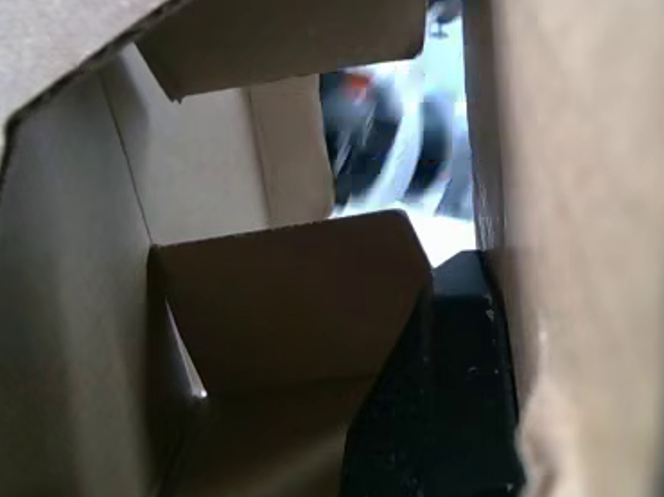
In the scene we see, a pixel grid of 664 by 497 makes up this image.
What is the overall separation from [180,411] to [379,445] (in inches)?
3.41

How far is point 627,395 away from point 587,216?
0.01 m

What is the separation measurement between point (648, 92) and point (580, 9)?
0.01 metres

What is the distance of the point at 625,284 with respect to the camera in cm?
5.1

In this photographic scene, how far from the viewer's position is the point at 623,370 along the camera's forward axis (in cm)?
5.2

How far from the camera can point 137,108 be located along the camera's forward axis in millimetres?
133

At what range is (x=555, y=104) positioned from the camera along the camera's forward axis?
0.193 feet

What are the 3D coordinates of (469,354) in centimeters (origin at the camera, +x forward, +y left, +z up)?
(7.0, -1.4, -1.1)

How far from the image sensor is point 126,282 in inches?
4.85

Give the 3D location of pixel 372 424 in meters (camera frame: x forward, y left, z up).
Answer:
(0.067, -0.004, -0.017)

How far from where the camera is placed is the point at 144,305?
13.0 centimetres

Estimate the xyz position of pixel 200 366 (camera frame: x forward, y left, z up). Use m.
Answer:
(0.147, 0.026, -0.024)

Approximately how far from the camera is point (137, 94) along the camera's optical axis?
0.13 meters

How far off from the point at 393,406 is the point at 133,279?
0.233 ft

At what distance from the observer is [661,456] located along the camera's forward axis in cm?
4.9

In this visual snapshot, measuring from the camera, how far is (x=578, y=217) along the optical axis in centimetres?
5.6
